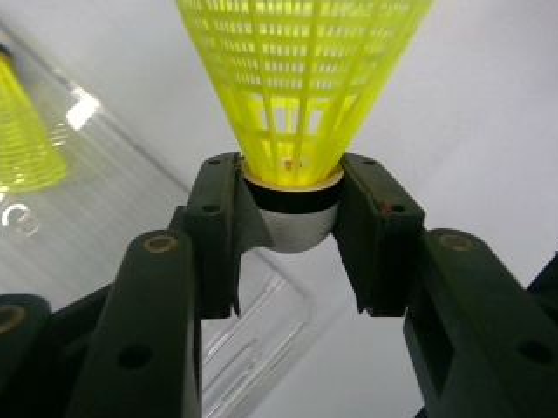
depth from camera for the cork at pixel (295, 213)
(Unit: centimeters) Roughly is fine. 10 centimetres
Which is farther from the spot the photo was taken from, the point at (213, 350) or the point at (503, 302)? the point at (213, 350)
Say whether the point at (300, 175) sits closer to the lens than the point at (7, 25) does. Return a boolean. true
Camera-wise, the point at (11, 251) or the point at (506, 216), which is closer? the point at (11, 251)
